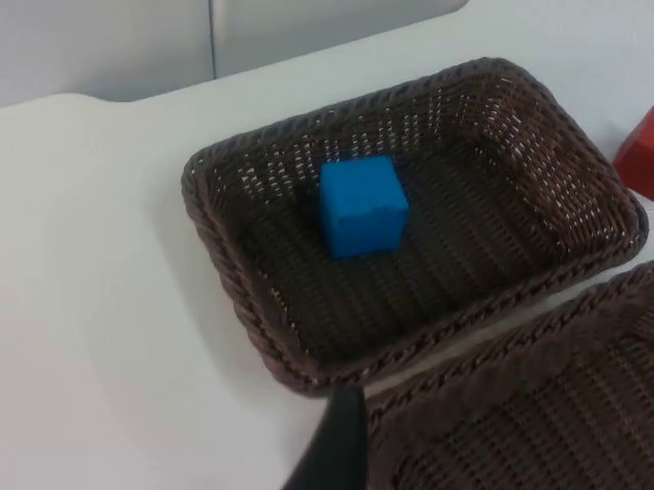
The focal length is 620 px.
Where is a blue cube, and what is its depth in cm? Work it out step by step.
Location: (363, 204)
Edge pixels: (355, 159), (371, 253)
Apparent span = √((371 - 355)² + (253 - 159)²) = 95 px
Real span ≈ 6.9 cm
Distance = focal length × real span / apparent span = 620 × 6.9 / 95 = 45.0 cm
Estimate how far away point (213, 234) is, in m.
0.39
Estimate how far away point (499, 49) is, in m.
0.61
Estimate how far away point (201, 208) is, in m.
0.40
